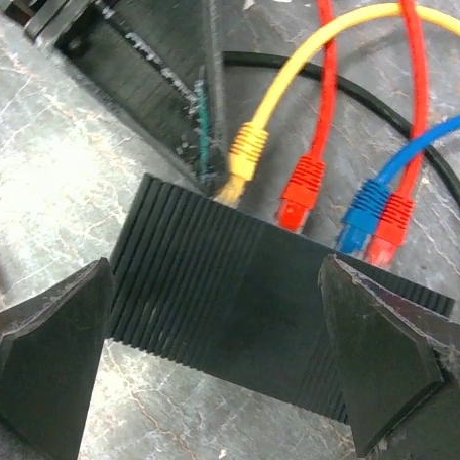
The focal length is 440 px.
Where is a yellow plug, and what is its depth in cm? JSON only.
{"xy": [248, 146], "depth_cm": 18.0}
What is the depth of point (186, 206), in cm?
17.4
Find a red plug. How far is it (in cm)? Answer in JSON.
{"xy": [299, 198], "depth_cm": 18.5}
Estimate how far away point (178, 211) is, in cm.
17.4
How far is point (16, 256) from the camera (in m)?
0.205
